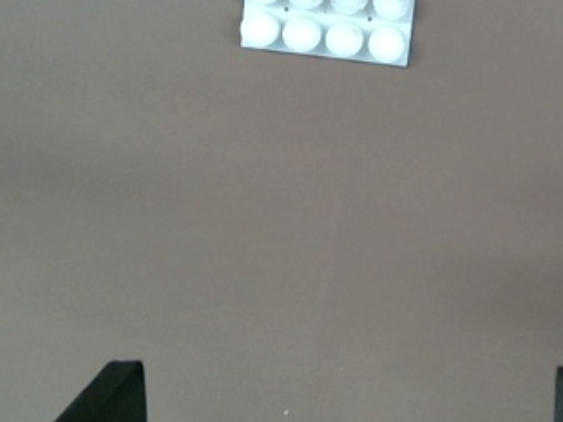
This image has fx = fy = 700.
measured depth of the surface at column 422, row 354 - 0.596 m
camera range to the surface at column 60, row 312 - 0.652 m
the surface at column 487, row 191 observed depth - 0.539 m
